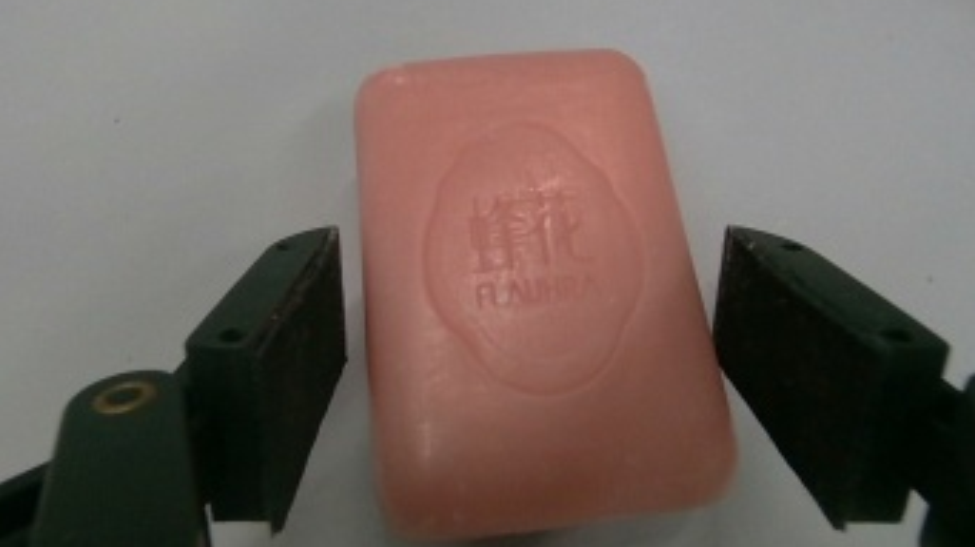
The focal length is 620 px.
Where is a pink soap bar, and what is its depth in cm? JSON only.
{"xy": [551, 411], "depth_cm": 8.6}
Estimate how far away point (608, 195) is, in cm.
9.8
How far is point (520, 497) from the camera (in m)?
0.084
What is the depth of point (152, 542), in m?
0.047
